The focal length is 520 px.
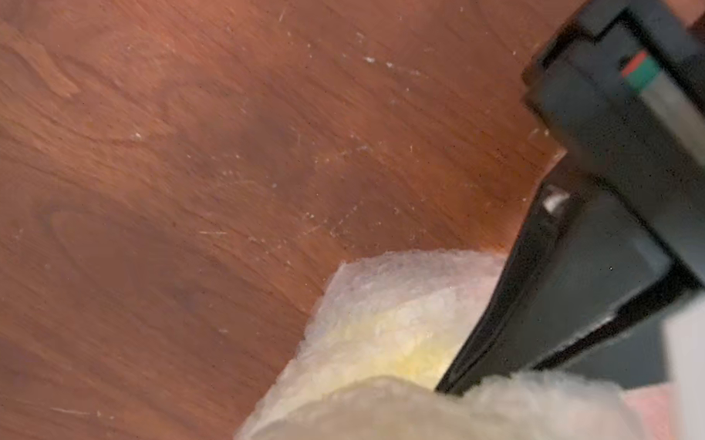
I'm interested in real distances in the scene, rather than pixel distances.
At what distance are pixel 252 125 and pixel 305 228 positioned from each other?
0.142 ft

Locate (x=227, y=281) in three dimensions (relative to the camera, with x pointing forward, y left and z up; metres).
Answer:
(0.216, 0.049, -0.025)

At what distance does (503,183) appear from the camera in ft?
0.689

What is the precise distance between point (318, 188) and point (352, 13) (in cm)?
6.6

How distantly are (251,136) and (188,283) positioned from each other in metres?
0.061

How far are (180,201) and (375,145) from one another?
0.080 metres

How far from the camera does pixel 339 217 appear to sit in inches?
8.41

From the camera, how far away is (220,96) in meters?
0.216

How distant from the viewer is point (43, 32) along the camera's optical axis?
21.9 cm

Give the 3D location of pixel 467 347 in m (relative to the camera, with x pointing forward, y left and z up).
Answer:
(0.120, -0.028, -0.029)

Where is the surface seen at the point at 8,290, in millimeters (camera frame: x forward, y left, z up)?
(219, 133, -27)

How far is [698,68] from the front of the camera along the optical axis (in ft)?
0.307

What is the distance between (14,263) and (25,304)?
15mm

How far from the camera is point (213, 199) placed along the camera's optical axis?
0.216 m

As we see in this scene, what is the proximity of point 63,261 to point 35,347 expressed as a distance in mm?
34

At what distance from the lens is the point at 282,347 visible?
0.215 meters

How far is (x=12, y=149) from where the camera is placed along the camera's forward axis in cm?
21.9

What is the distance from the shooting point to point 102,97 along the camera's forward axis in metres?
0.218
